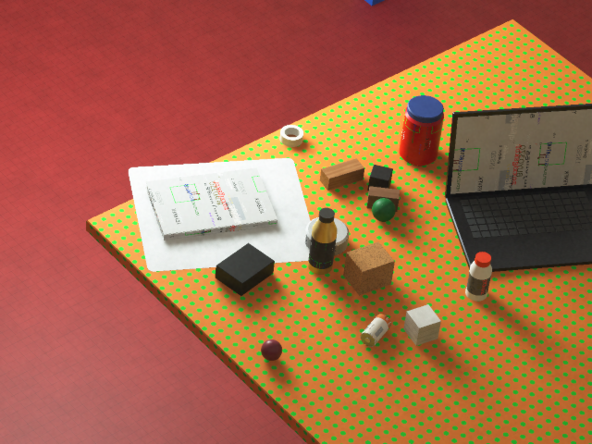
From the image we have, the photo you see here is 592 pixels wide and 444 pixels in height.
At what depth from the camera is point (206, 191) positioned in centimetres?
441.6

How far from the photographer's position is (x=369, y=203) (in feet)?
14.552

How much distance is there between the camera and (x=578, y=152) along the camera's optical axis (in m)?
4.477

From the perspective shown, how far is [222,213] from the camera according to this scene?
4375 mm

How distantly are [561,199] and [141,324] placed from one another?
1145mm

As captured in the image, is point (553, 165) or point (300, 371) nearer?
point (300, 371)

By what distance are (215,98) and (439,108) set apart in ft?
4.533

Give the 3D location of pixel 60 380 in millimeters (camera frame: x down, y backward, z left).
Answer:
(357, -5000, 530)

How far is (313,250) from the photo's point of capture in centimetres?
426.0

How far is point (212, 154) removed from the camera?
18.400 ft

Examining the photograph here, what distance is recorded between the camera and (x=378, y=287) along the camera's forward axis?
14.022ft

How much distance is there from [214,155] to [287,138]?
1.071m

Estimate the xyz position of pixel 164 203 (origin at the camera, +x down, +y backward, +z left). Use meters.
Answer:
(-0.037, -4.382, 0.260)

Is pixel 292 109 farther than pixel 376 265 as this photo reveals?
Yes

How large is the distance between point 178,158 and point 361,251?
4.626ft

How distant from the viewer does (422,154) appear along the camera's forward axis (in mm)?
4523

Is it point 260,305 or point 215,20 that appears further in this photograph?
point 215,20

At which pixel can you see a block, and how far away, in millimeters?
(382, 193), 4427 millimeters
